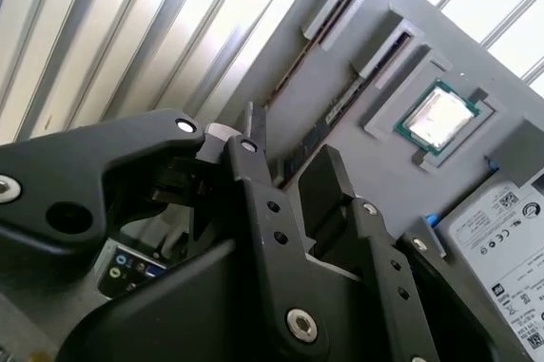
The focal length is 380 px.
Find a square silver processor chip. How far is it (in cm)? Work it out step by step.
Location: (443, 113)
Edges: (420, 139), (458, 96)
Span in the image = sqrt((458 - 420)^2 + (139 - 96)^2) = 57 px
Real span ≈ 3.2 cm
Depth = focal length * real span / span in the image = 380 * 3.2 / 57 = 21.3 cm
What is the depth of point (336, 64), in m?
0.217
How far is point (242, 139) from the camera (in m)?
0.116
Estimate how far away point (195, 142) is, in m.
0.101
